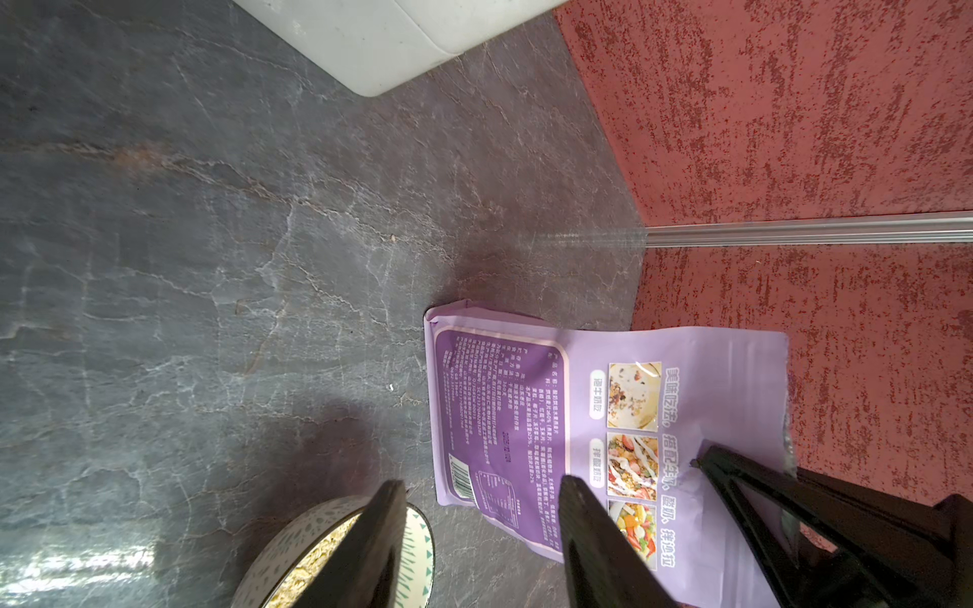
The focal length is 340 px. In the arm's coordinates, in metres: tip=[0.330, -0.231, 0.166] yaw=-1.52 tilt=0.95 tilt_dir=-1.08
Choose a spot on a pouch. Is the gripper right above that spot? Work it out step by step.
Pouch: at (499, 400)
Spot straight below the gripper: (264, 379)
Offset right in the picture ≈ 0.115 m
Offset up in the picture ≈ -0.028 m
Picture right, in the arm's axes = (cos(yaw), sin(yaw)) = (cos(-1.52), sin(-1.52)) = (0.051, -0.999)
Picture up, in the arm's axes = (-sin(yaw), cos(yaw)) = (0.999, 0.051)
Move = offset right × picture right + offset up × picture up = 0.115 × (0.051, -0.999) + (-0.028) × (0.999, 0.051) = (-0.022, -0.116) m
Goal = tip + move = (0.330, -0.231) + (-0.022, -0.116) = (0.308, -0.347) m
Distance to move = √((-0.022)² + (-0.116)²) = 0.118 m
Lined up (within 0.02 m)? 0.118 ≥ 0.02, so no
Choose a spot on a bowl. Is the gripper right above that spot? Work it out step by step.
Bowl: at (294, 541)
Spot straight below the gripper: (264, 379)
Offset right in the picture ≈ -0.008 m, after correcting for the viewing angle (in raw pixels, the point is right of the landing spot)
Offset up in the picture ≈ -0.062 m
Picture right, in the arm's axes = (cos(yaw), sin(yaw)) = (cos(-1.52), sin(-1.52)) = (0.051, -0.999)
Picture up, in the arm's axes = (-sin(yaw), cos(yaw)) = (0.999, 0.051)
Move = offset right × picture right + offset up × picture up = -0.008 × (0.051, -0.999) + (-0.062) × (0.999, 0.051) = (-0.062, 0.005) m
Goal = tip + move = (0.330, -0.231) + (-0.062, 0.005) = (0.268, -0.226) m
Distance to move = √((-0.062)² + 0.005²) = 0.062 m
Lined up (within 0.02 m)? 0.062 ≥ 0.02, so no
